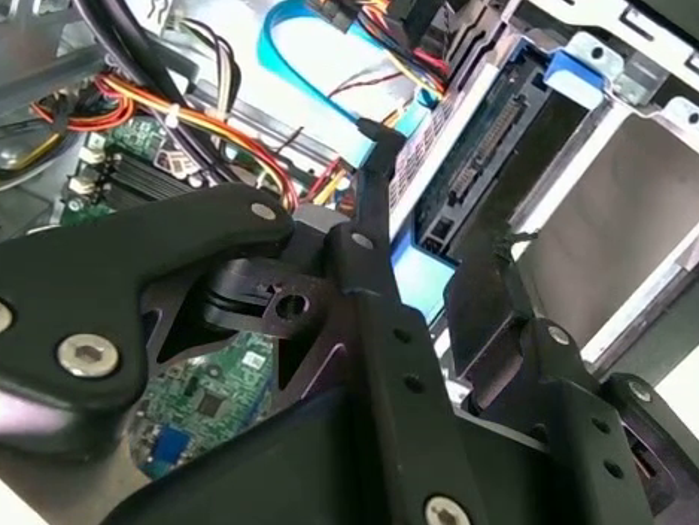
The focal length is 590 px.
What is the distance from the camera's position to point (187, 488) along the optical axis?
63mm

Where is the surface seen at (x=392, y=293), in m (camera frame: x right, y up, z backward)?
(0.008, -0.005, -0.104)

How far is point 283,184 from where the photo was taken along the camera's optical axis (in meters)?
0.271

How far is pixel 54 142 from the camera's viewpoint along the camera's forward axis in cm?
33.2

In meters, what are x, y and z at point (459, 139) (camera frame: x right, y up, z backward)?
(0.036, 0.040, -0.190)

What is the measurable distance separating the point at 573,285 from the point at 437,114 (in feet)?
0.361

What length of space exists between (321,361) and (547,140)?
117mm

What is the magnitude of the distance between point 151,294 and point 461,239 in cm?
13.0

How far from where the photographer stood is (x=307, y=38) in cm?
31.6

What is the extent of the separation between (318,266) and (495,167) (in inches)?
3.70

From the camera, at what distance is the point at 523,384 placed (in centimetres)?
11.1

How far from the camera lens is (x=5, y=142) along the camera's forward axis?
346 millimetres

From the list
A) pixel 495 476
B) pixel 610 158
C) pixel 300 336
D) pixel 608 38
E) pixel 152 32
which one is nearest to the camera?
pixel 495 476

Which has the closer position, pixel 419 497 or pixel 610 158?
pixel 419 497

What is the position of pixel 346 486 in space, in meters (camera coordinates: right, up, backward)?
(0.000, -0.027, -0.070)

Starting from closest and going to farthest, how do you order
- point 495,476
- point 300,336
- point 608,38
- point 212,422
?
point 495,476 → point 300,336 → point 608,38 → point 212,422

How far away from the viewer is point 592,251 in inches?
10.57

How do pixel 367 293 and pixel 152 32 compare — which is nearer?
pixel 367 293

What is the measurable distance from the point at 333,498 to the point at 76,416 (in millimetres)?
29

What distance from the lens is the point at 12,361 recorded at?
0.063 meters

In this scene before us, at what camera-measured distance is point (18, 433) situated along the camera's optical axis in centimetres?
6.4

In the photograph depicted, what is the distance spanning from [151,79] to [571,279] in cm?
20.4

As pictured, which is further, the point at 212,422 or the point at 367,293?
the point at 212,422
